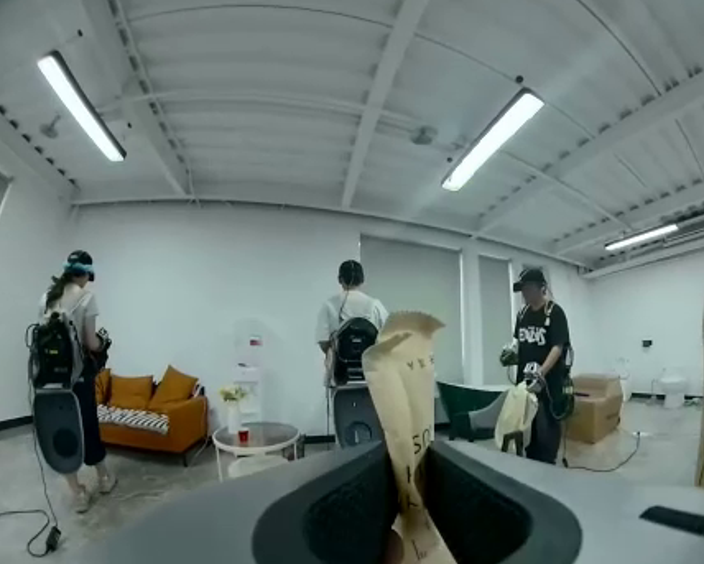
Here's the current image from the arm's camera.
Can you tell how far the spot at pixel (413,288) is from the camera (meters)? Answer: Approximately 3.21 m.
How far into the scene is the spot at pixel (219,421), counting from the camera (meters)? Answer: Approximately 2.36 m.
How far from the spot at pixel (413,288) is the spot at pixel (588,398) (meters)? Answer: Approximately 2.51 m.
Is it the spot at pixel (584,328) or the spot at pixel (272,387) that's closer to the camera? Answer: The spot at pixel (272,387).
